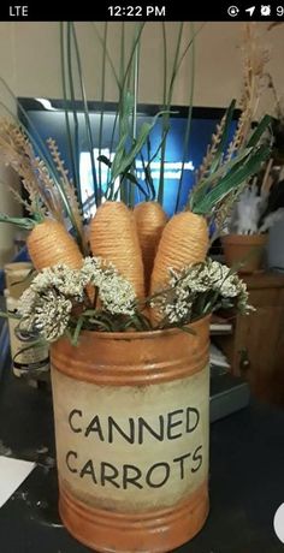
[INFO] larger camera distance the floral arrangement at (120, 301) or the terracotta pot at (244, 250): The terracotta pot
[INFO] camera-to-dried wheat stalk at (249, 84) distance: 565 mm
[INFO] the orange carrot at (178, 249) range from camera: 547 mm
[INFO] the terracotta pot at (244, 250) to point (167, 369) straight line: 1028 mm
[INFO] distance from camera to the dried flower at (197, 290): 538 mm
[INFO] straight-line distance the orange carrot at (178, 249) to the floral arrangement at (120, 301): 57 mm
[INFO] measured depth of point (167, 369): 552 mm
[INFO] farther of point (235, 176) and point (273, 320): Point (273, 320)
